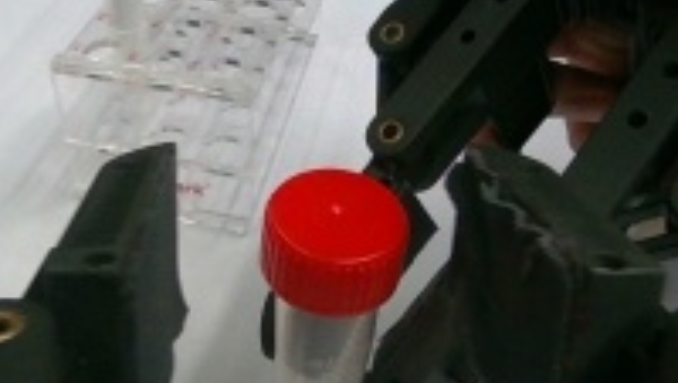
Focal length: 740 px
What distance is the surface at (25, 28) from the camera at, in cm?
It's roughly 41.0 centimeters from the lens.
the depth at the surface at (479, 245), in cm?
Depth: 9.3 centimeters.
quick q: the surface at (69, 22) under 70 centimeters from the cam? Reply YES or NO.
YES.
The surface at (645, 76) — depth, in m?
About 0.132 meters from the camera.
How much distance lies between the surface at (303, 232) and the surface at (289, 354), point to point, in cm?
Around 2.8 centimeters, point to point.
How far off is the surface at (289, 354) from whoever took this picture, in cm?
Estimated at 12.4 centimeters.
